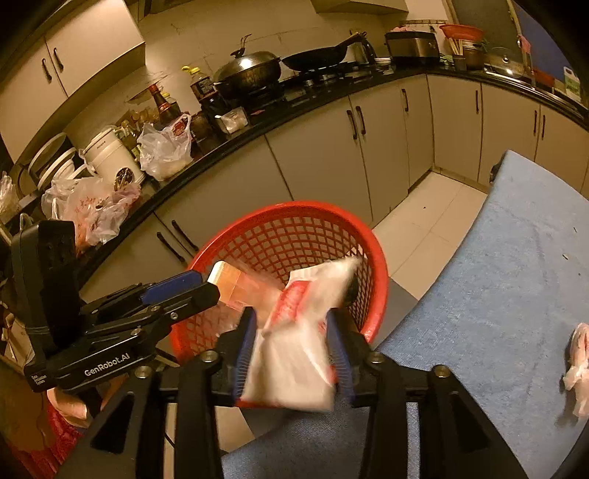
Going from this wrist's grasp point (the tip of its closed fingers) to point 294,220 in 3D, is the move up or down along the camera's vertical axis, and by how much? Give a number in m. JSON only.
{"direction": "up", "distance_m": 0.075}

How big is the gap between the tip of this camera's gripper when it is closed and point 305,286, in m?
0.039

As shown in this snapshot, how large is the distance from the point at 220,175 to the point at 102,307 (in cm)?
53.0

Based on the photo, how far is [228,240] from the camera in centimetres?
26.1

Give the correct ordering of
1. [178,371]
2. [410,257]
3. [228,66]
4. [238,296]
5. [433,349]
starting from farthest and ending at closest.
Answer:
[410,257], [228,66], [238,296], [433,349], [178,371]

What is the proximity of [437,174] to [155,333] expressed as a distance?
1773 mm

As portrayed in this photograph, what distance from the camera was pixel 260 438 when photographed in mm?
146

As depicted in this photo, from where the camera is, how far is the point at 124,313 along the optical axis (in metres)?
0.156

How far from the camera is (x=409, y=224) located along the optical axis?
1.134m

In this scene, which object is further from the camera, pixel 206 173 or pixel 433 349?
pixel 206 173

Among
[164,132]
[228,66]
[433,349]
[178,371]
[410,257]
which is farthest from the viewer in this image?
[410,257]

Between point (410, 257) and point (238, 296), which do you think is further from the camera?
point (410, 257)

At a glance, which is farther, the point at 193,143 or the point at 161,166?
the point at 193,143

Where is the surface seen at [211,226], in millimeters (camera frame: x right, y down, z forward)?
(-240, -86, 657)

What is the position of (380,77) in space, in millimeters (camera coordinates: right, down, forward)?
(388, -762, 695)

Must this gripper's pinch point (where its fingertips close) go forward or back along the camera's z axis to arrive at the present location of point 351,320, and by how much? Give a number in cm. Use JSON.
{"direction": "back", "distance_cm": 2.1}

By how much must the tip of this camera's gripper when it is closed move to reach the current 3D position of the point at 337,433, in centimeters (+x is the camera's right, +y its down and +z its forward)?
(3.6, 10.3, 0.3)

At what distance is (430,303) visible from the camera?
0.174 metres

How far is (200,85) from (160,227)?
472 millimetres

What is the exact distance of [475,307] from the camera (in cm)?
15.1

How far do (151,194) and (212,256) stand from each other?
421 millimetres

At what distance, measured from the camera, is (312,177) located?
784mm

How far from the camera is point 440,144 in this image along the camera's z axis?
3.699 feet

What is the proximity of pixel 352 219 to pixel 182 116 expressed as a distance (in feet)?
2.020

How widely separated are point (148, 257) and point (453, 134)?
5.494ft

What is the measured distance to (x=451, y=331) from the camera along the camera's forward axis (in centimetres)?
15.0

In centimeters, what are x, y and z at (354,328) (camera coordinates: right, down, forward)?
(3.1, 3.5, 10.1)
